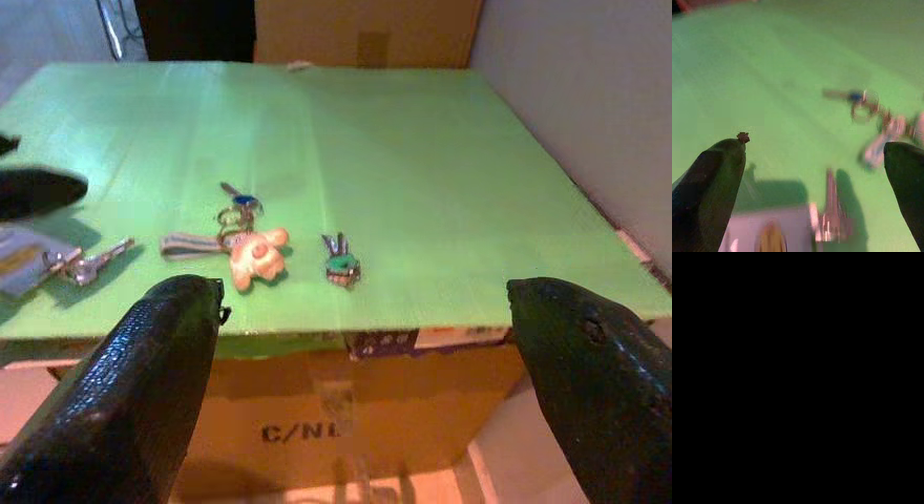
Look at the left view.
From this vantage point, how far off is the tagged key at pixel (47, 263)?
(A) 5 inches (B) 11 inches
B
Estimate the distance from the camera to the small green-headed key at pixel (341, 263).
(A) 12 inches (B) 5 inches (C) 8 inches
A
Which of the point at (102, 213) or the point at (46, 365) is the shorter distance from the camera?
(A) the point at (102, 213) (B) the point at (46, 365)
B
